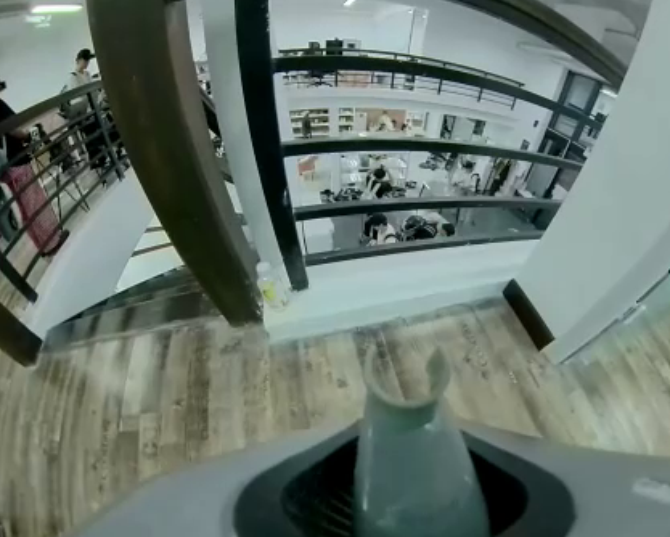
The dustpan grip at (418, 473) has a depth from the camera of 0.059 m.
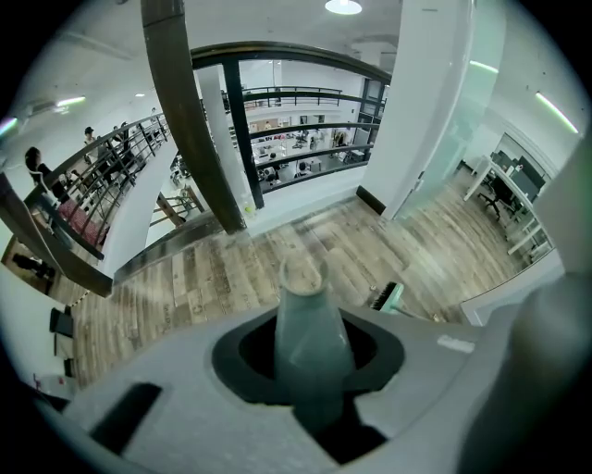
The surface at (336, 270) has a depth from the camera of 0.840 m.
